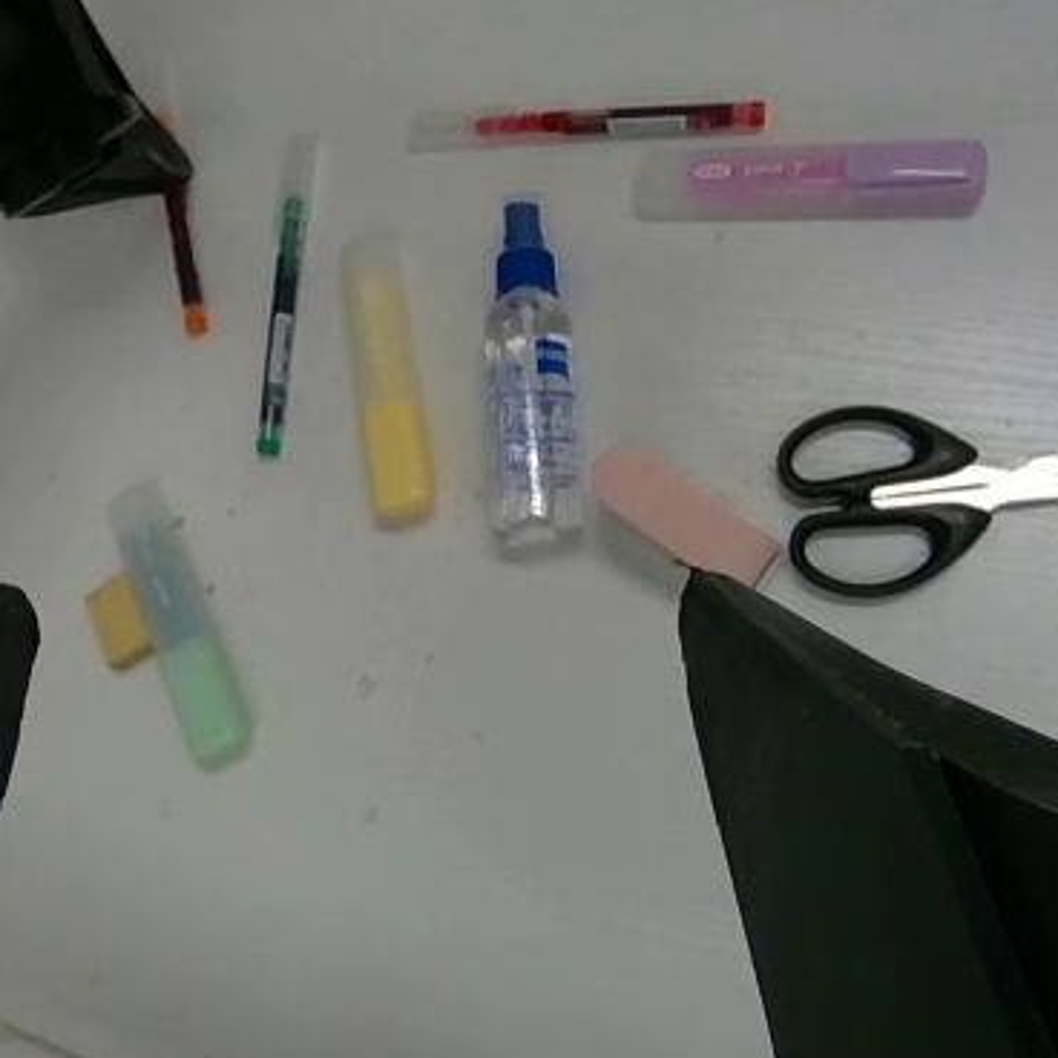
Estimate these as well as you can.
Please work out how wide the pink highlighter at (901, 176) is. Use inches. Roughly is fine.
About 1 inch
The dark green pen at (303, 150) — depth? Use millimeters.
About 494 millimeters
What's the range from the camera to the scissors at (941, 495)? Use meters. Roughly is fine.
About 0.37 meters
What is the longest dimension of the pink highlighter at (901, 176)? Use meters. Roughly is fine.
About 0.12 meters
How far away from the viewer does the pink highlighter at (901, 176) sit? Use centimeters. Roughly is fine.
About 39 centimeters
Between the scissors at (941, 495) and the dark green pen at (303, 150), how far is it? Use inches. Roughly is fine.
About 11 inches
